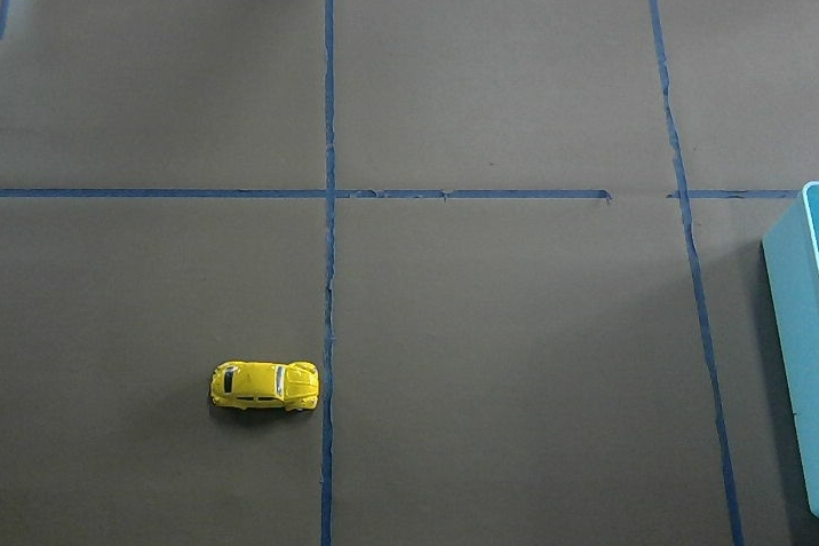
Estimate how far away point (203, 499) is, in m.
0.780
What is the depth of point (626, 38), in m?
0.977
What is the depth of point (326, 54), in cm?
96.8
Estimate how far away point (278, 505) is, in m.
0.780
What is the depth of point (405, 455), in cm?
79.7
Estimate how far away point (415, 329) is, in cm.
84.5
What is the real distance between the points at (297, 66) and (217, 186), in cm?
18.3
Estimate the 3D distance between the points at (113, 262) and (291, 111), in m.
0.269
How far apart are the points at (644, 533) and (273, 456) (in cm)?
36.7
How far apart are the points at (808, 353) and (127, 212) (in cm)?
72.2
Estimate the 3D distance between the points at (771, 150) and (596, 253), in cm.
25.5
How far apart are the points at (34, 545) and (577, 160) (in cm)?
70.2
